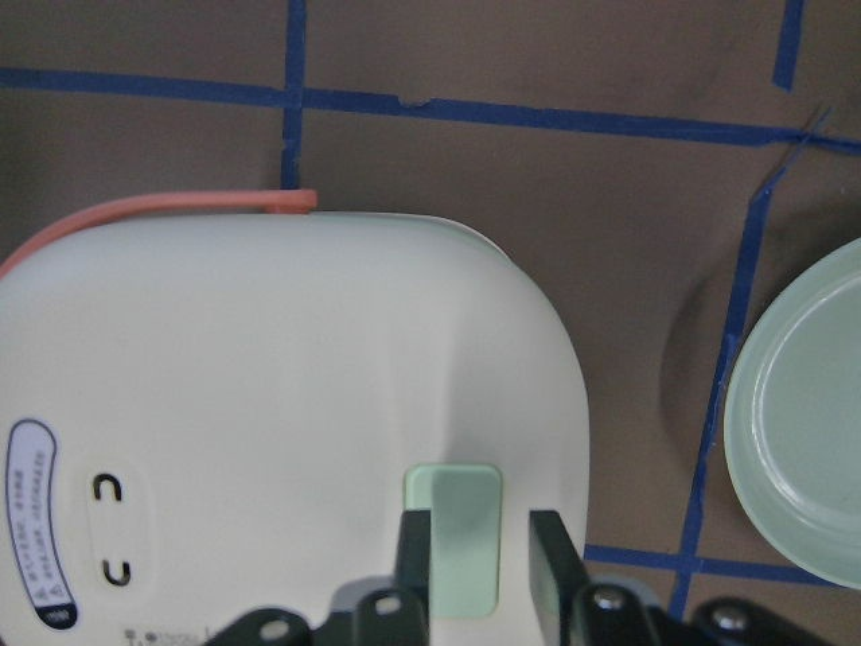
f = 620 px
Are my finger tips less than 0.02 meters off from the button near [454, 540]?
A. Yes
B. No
A. Yes

